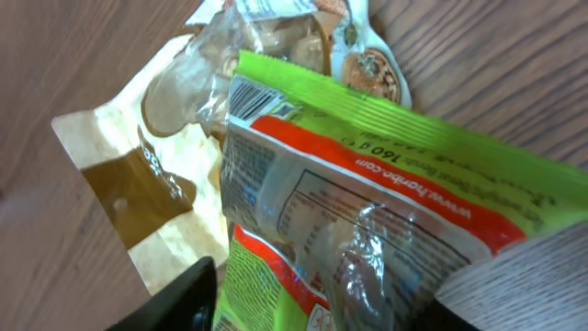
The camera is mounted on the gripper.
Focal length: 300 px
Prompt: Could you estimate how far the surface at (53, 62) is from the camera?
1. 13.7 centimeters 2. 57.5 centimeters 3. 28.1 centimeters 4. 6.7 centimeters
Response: 3

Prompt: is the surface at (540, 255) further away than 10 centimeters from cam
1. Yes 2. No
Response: 1

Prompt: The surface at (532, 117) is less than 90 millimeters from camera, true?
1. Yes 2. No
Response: 2

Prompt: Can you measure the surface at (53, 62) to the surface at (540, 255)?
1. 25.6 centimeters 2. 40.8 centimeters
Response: 2

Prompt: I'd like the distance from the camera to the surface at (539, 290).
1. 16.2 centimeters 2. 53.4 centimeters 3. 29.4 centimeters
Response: 1

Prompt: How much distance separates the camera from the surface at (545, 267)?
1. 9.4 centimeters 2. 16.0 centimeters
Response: 2

